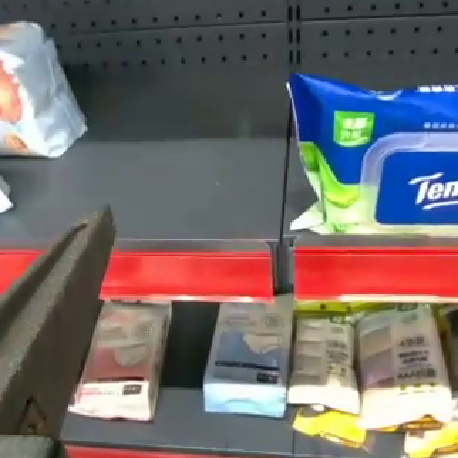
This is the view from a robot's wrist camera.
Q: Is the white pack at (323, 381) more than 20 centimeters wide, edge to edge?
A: No
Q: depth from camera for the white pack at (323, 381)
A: 65.2 centimeters
